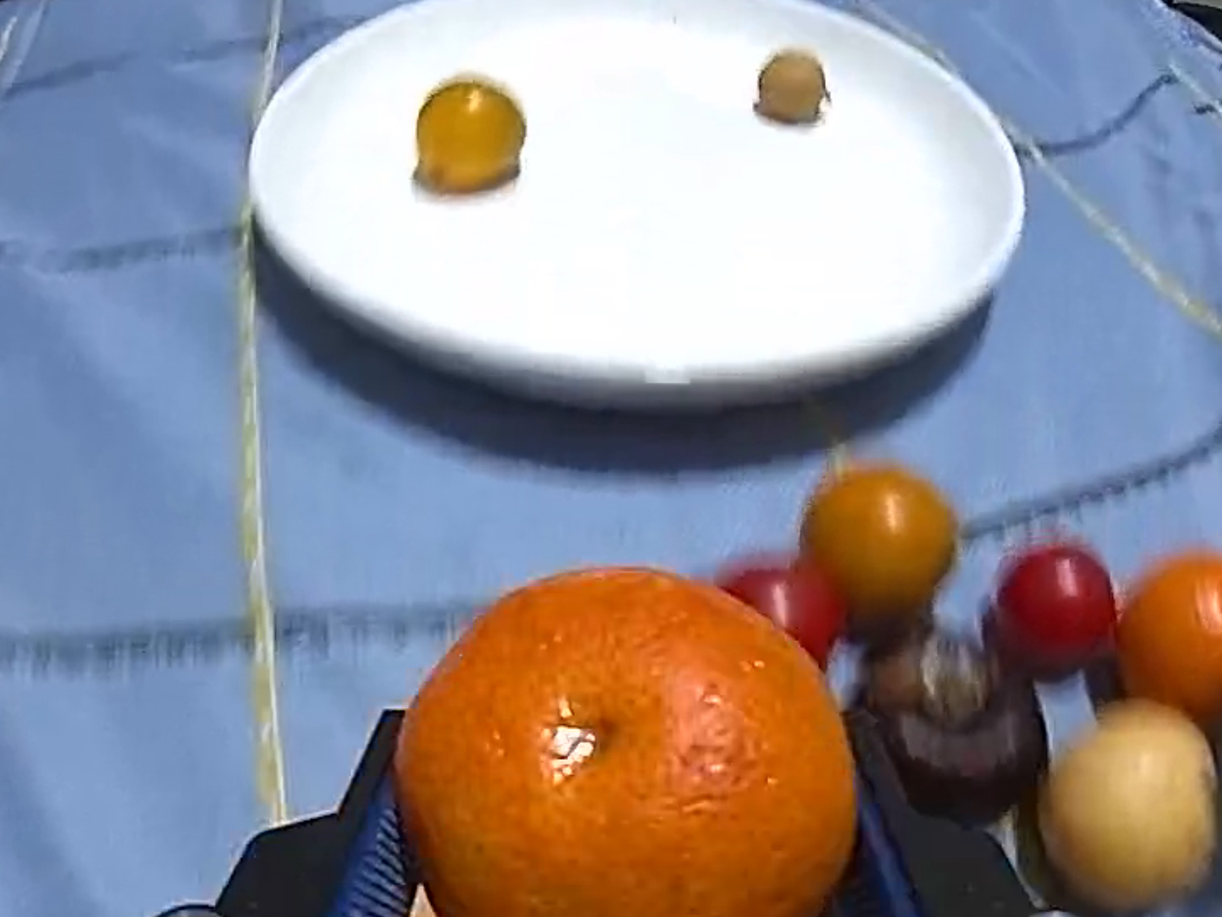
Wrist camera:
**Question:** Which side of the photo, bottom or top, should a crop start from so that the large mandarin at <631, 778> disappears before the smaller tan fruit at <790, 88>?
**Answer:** bottom

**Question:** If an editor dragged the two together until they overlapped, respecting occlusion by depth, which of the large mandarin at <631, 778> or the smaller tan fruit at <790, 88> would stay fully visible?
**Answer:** the large mandarin

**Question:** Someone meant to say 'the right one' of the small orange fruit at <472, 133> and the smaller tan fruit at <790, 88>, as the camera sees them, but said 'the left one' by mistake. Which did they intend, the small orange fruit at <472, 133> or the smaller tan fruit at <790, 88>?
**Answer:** the smaller tan fruit

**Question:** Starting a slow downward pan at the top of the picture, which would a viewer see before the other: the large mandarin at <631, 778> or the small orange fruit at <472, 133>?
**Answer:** the small orange fruit

